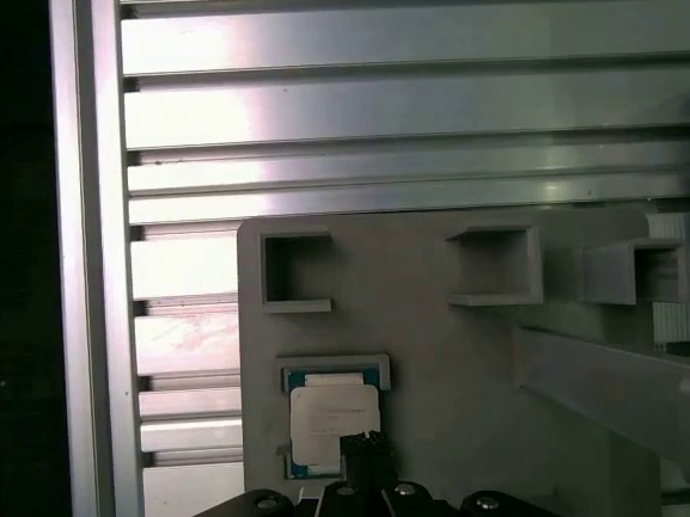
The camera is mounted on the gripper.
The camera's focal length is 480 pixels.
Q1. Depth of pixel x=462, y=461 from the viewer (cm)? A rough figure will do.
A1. 24cm.

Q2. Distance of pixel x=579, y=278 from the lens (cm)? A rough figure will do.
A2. 25cm.

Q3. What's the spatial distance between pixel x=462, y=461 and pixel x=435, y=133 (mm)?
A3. 174mm.

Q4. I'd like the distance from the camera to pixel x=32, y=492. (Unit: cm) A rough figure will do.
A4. 102cm.

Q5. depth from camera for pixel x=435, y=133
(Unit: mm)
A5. 258mm.

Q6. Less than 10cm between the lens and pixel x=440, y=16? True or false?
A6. False.

